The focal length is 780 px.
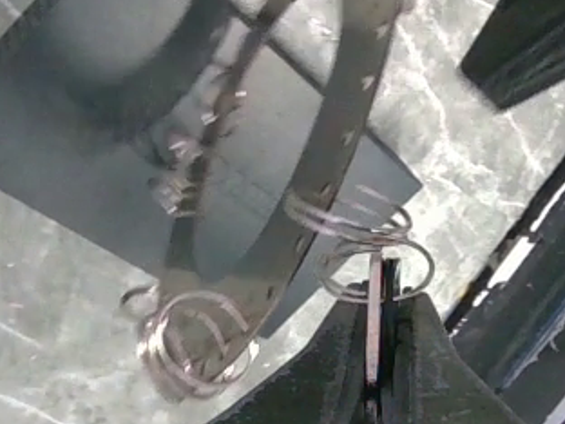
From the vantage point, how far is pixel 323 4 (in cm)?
30.9

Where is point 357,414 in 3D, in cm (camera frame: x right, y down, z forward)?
(0.9, 2.3, 8.9)

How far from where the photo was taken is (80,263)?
13.42 inches

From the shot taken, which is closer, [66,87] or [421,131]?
[66,87]

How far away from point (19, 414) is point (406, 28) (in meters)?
0.241

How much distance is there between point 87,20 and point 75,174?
0.056 meters

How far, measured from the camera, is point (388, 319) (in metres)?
0.123

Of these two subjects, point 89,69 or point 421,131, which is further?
point 421,131

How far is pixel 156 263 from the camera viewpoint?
1.052 ft

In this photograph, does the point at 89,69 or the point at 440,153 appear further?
the point at 440,153

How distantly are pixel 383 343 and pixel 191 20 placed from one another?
18.8cm

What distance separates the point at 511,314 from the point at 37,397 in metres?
0.248

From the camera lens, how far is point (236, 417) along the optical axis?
0.089 metres

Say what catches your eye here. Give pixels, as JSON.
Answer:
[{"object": "keyring", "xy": [354, 71]}]

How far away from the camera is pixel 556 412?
0.498 meters

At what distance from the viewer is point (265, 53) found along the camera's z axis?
289 millimetres

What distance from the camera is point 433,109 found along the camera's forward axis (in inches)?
13.77

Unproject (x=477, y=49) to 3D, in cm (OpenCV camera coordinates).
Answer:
(3.0, -2.5, 11.7)
